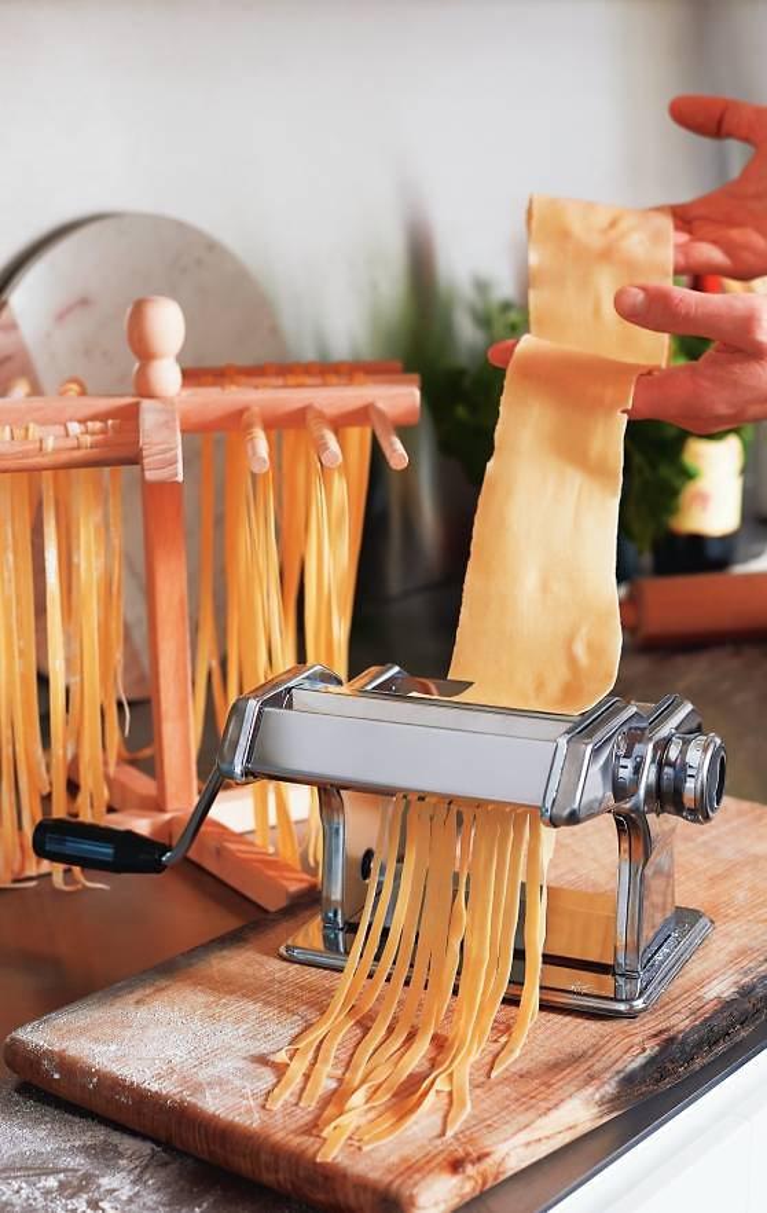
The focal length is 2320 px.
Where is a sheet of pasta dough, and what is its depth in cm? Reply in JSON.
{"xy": [562, 465], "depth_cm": 124.5}
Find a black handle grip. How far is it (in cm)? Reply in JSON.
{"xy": [96, 846], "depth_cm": 120.9}
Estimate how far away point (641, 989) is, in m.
1.133
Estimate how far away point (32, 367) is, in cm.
167.3
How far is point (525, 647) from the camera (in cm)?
121.6
